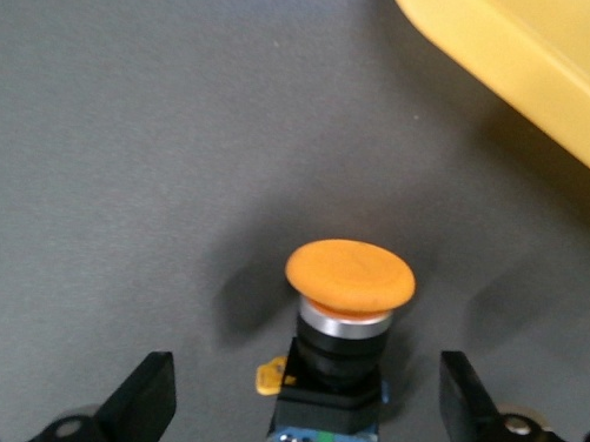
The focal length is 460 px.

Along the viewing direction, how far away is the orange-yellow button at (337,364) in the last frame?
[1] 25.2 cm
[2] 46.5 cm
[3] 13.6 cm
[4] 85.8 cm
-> [3]
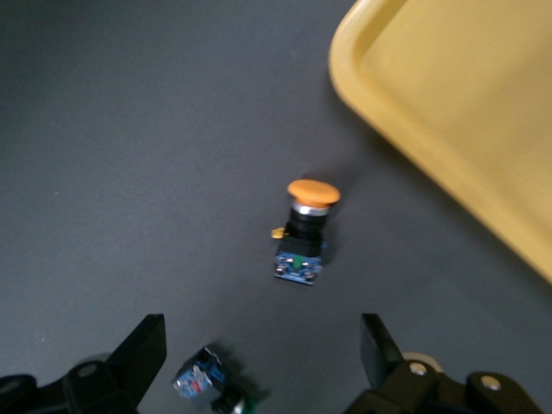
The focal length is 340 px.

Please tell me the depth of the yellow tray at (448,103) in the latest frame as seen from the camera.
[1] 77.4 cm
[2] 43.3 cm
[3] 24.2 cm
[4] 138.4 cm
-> [3]
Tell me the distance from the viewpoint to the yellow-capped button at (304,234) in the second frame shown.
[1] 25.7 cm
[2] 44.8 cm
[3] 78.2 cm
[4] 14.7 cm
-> [1]
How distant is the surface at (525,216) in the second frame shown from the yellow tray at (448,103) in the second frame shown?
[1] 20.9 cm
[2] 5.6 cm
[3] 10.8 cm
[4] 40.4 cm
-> [3]
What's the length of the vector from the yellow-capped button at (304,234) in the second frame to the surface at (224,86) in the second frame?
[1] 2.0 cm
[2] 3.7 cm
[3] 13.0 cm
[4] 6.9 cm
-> [3]
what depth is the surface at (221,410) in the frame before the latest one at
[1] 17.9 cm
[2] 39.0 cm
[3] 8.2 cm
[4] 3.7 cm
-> [1]
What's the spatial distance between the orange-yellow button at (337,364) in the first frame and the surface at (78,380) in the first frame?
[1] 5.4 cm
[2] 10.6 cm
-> [2]
